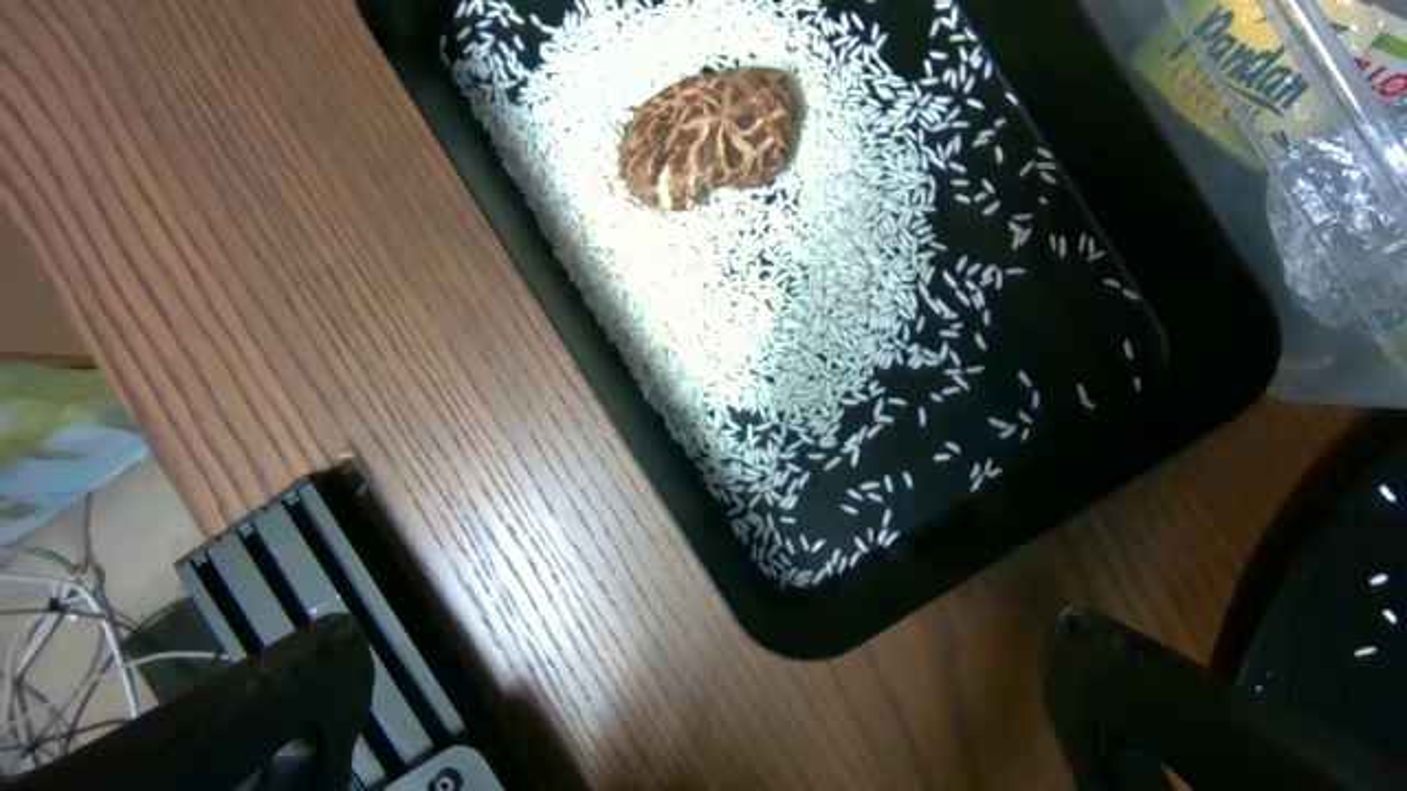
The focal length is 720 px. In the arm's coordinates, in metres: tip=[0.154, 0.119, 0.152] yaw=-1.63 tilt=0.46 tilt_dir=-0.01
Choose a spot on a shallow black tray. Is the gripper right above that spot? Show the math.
Shallow black tray: at (1190, 330)
Spot straight below the gripper: (716, 495)
Offset right in the picture ≈ 0.159 m
Offset up in the picture ≈ 0.059 m
Picture right, in the arm's axes = (cos(yaw), sin(yaw)) = (cos(-1.63), sin(-1.63)) = (-0.059, -0.998)
Picture up, in the arm's axes = (-sin(yaw), cos(yaw)) = (0.998, -0.059)
Move = offset right * picture right + offset up * picture up = 0.159 * (-0.059, -0.998) + 0.059 * (0.998, -0.059) = (0.050, -0.162) m
New position = tip + move = (0.154, 0.119) + (0.050, -0.162) = (0.204, -0.043) m
Distance to move = sqrt(0.050^2 + (-0.162)^2) = 0.170 m
Lined up (within 0.02 m)? 0.170 >= 0.02, so no
